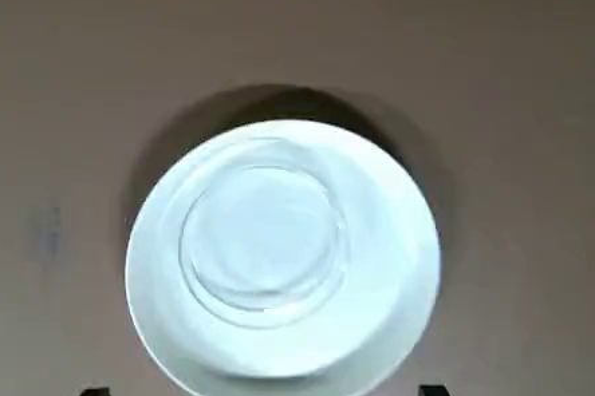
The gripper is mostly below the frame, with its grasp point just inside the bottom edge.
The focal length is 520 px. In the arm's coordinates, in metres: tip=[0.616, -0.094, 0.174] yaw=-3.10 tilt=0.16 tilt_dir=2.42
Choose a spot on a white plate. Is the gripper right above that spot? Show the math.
White plate: at (283, 254)
Spot straight below the gripper: (253, 240)
Gap right in the picture ≈ 0.018 m
Gap up in the picture ≈ -0.010 m
Picture right, in the arm's axes = (cos(yaw), sin(yaw)) = (cos(-3.10), sin(-3.10)) = (-0.999, -0.042)
Picture up, in the arm's axes = (-sin(yaw), cos(yaw)) = (0.042, -0.999)
Move = gap right · picture right + gap up · picture up = 0.018 · (-0.999, -0.042) + (-0.010) · (0.042, -0.999) = (-0.018, 0.009) m
Target = tip + move = (0.616, -0.094) + (-0.018, 0.009) = (0.598, -0.085) m
Length of the move = √((-0.018)² + 0.009²) = 0.02012 m
Lined up (within 0.02 m)? 0.02012 ≥ 0.02, so no
